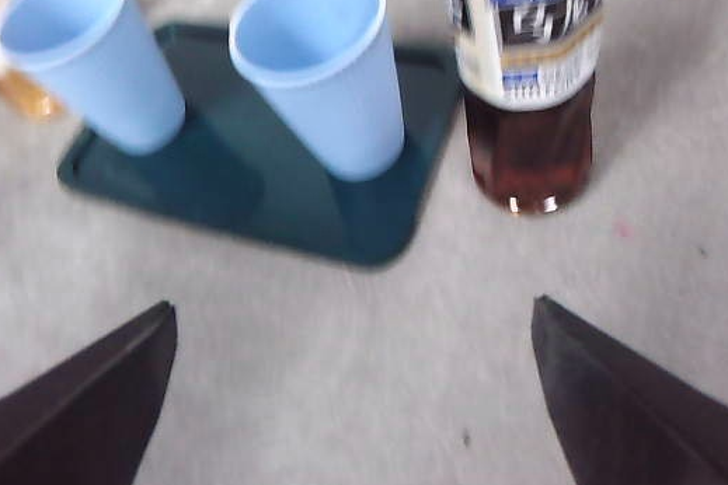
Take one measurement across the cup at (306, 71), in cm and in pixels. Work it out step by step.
Actual size ≈ 7.5 cm
Opposite edges: (248, 80), (393, 60)
Size in pixels = √((393 - 248)² + (80 - 60)²) = 146 px
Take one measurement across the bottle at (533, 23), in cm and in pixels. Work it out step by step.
Actual size ≈ 5.5 cm
Opposite edges: (452, 23), (599, 23)
Size in pixels = 599 - 452 = 147 px
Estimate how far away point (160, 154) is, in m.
0.442
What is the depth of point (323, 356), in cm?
33.9
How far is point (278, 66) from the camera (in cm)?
36.1
